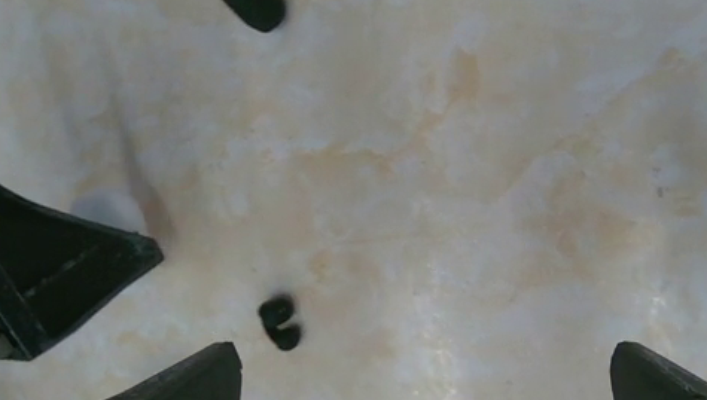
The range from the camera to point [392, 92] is 11 in.
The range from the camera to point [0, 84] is 17 in.
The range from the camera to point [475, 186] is 10 in.
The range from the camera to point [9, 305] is 10 in.
